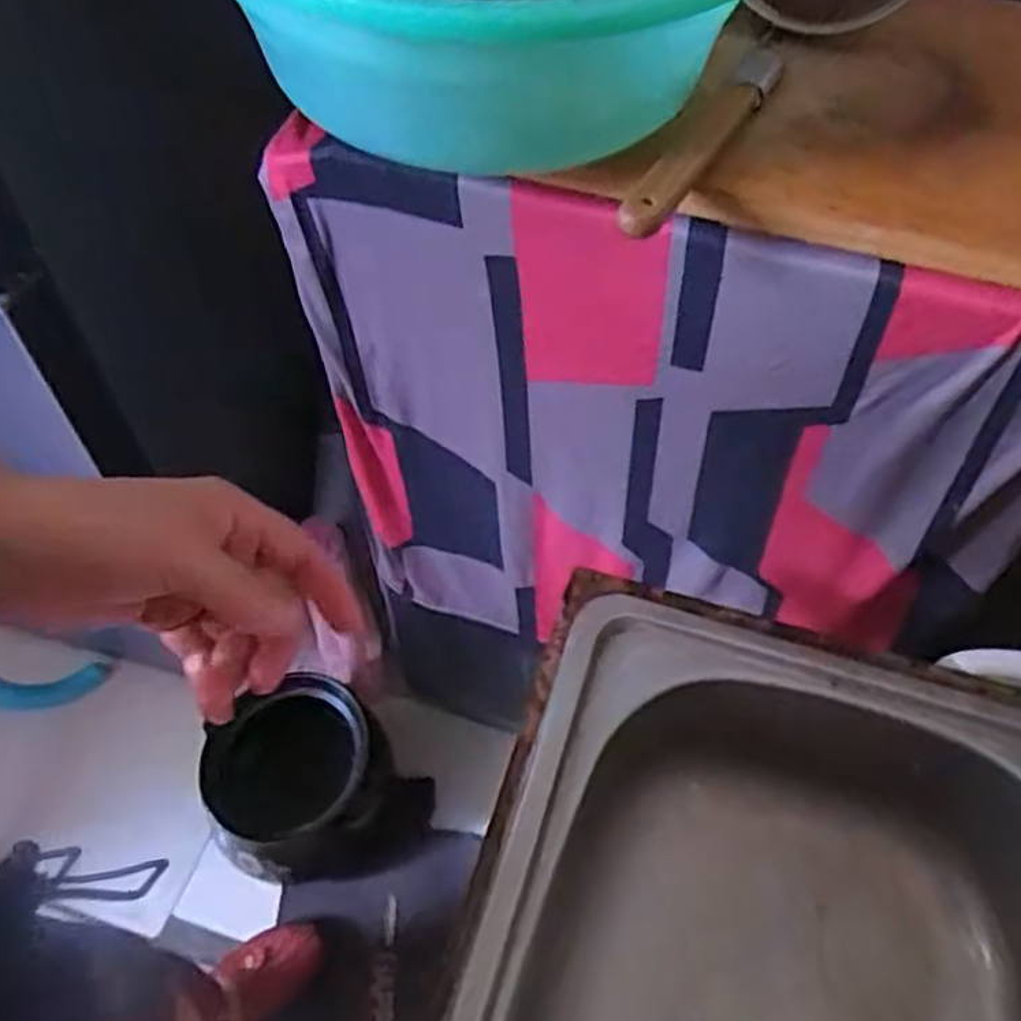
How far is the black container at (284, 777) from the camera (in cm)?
104.3
